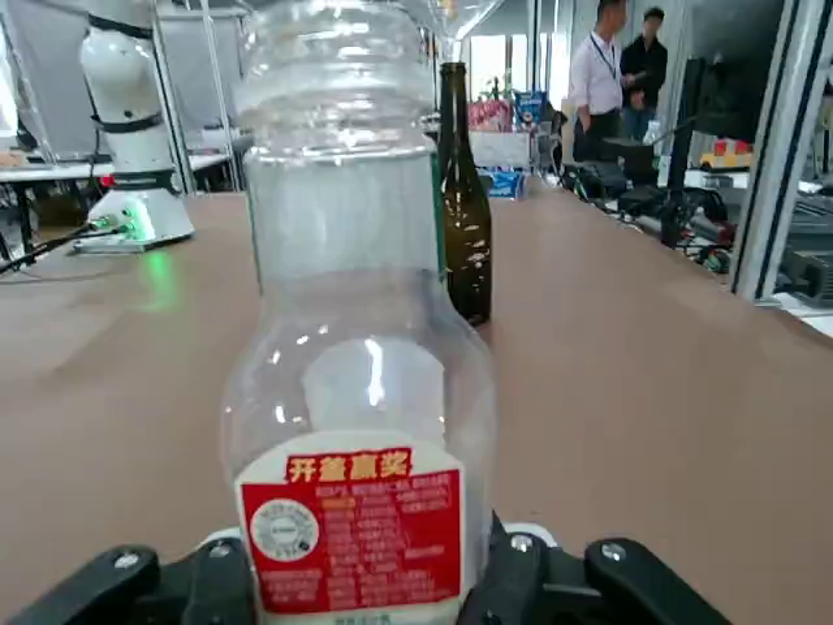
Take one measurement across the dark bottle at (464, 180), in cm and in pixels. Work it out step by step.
Actual size ≈ 29.0 cm
Opposite edges: (457, 63), (473, 324)
Apparent size = √((473 − 457)² + (324 − 63)²) = 261 px
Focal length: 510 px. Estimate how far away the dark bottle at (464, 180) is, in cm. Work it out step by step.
Depth = focal length × actual size / apparent size = 510 × 29.0 / 261 = 56.7 cm
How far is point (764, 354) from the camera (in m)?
0.520
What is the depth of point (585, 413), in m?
0.442
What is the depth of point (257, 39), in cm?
9.4
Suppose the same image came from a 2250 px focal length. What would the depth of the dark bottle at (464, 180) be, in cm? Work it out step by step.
Depth = focal length × actual size / apparent size = 2250 × 29.0 / 261 = 250.0 cm
